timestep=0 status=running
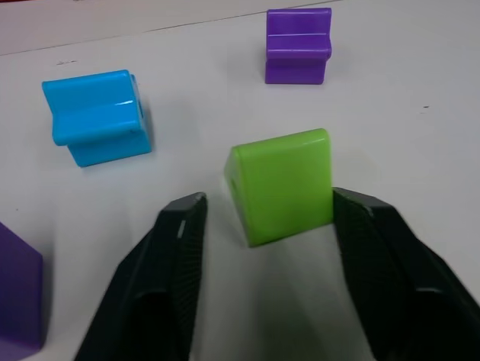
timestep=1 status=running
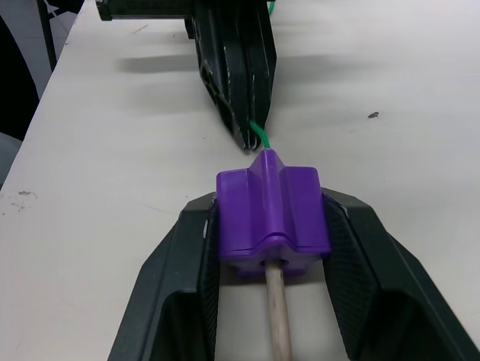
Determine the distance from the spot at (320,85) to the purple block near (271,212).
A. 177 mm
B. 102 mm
B
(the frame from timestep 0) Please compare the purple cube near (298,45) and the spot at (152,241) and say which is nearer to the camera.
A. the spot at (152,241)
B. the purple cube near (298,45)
A
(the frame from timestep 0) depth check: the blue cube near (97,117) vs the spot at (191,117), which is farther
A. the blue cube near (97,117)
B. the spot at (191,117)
B
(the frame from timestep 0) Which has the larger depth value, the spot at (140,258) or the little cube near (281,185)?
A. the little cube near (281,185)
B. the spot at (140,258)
A
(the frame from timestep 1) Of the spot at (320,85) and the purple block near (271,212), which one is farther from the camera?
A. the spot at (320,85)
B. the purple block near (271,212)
A
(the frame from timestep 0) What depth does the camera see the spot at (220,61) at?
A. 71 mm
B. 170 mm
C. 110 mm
B
